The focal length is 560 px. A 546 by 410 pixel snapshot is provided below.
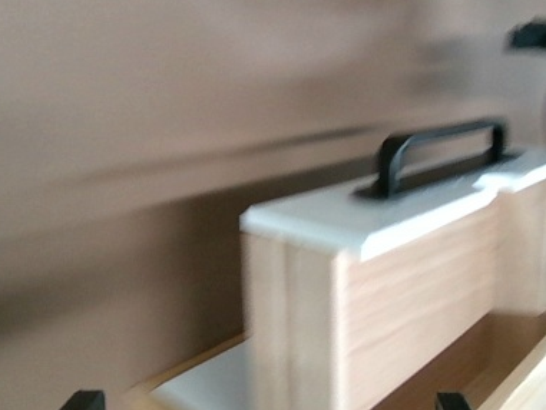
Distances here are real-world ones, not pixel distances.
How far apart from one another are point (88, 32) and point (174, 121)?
0.08m

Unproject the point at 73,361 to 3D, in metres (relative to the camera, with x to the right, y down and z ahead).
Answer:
(-0.129, 0.102, 0.369)

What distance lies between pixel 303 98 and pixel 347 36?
78 millimetres

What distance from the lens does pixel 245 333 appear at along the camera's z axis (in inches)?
18.80

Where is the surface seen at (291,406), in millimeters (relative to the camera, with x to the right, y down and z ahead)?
(11, 113, 313)

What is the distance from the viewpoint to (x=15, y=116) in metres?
0.31

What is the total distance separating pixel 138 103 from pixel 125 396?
0.21 metres

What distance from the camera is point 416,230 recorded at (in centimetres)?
27.7

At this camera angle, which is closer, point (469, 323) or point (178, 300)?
point (178, 300)

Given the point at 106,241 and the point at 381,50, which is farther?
the point at 381,50

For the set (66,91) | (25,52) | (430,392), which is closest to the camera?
(25,52)

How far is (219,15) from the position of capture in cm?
39.4

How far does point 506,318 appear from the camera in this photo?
1.802 ft

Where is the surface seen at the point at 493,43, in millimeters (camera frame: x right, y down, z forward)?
(289, -211, 703)

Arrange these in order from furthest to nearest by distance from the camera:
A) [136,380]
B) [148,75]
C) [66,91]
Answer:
[136,380], [148,75], [66,91]

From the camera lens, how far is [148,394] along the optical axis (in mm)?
403

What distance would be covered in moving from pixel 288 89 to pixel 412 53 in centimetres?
18.9

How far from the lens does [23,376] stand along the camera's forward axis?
13.66 inches

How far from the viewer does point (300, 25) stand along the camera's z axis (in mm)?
450

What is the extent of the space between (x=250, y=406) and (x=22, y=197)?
20.1 cm

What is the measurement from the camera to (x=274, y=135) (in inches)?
17.93

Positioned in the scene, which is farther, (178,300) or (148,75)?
(178,300)
